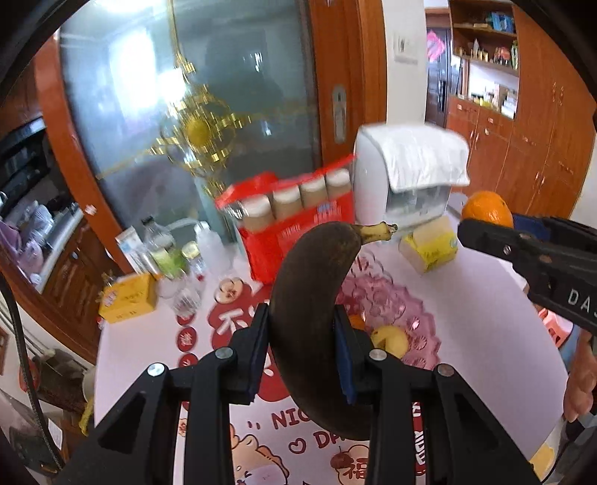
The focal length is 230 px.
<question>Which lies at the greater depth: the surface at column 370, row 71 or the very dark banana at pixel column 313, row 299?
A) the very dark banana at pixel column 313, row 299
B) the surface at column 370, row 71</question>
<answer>B)</answer>
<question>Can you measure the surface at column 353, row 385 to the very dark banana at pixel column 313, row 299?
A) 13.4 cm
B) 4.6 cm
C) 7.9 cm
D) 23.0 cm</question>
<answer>B)</answer>
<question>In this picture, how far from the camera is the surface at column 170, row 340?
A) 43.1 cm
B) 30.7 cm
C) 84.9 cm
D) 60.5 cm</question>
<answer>A)</answer>
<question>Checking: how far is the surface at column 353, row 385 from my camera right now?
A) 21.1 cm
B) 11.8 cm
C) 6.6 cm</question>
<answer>C)</answer>
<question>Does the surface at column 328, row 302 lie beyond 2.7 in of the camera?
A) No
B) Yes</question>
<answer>B)</answer>
